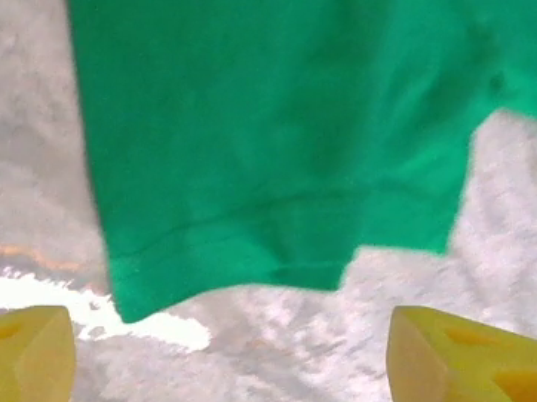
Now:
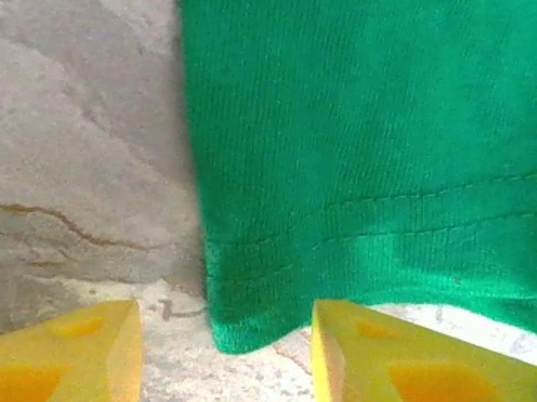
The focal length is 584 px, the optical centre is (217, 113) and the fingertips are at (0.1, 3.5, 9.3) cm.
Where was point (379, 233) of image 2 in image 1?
[244, 229]
